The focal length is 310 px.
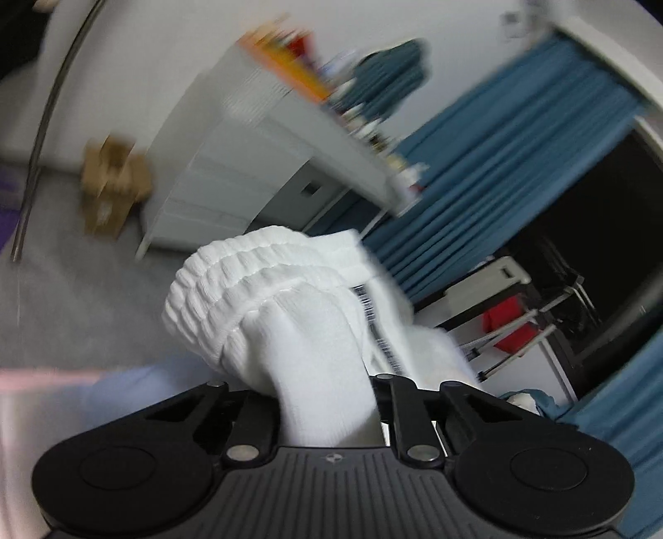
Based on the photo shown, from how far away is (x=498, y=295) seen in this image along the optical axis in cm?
107.0

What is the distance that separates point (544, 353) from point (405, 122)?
5.054 ft

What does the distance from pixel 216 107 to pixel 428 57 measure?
1191 mm

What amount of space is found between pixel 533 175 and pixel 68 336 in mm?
2130

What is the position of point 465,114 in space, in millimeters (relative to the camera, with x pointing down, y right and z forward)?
(-1087, 817, 1565)

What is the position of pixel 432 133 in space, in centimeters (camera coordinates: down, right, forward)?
(-97.3, 61.5, 167.8)

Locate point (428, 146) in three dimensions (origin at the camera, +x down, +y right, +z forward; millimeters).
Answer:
(-877, 584, 1692)

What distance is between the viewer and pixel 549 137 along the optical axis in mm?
1305

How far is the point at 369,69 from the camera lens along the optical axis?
114.2 cm

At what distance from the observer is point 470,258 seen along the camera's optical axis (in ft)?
5.09

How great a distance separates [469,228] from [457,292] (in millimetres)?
478

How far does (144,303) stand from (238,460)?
1.07 m

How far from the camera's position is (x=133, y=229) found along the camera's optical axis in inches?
41.67

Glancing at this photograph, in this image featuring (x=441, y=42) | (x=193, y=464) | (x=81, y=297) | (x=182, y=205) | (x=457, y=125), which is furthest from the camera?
(x=457, y=125)

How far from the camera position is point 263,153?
0.91 meters

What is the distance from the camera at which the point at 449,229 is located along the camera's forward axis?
1.61 meters

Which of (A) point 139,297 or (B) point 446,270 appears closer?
(A) point 139,297

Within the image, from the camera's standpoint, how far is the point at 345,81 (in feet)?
3.79

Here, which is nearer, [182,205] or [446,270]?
[182,205]

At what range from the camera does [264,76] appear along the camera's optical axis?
0.68 metres

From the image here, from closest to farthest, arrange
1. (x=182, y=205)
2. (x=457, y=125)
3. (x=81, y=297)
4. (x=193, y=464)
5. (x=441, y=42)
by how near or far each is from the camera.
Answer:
(x=193, y=464), (x=81, y=297), (x=182, y=205), (x=441, y=42), (x=457, y=125)

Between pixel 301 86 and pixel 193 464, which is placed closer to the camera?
pixel 193 464

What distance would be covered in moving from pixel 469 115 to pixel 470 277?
105.8 cm
